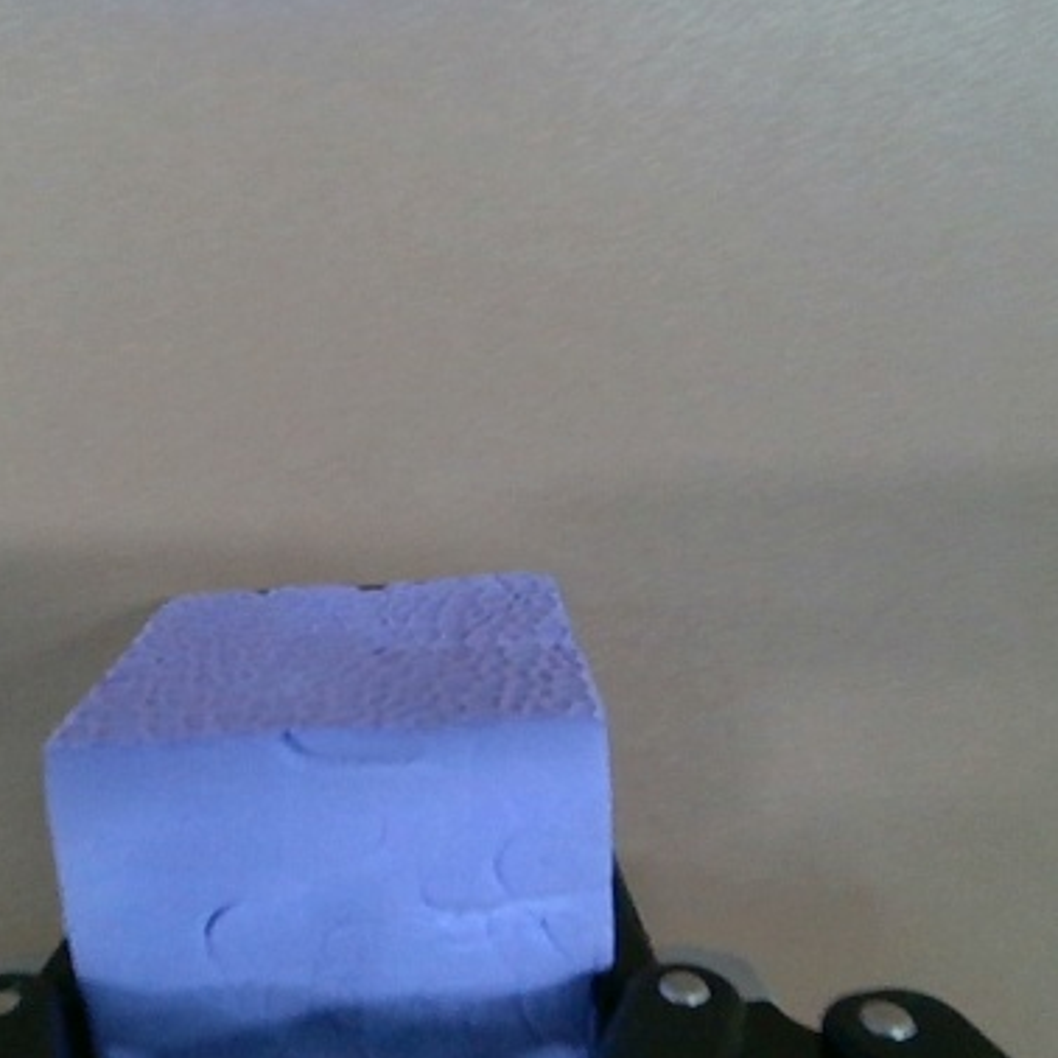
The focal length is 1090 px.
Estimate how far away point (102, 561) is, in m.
0.181
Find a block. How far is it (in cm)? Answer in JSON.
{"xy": [328, 801], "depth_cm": 11.1}
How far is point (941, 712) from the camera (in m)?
0.185
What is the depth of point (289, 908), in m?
0.114
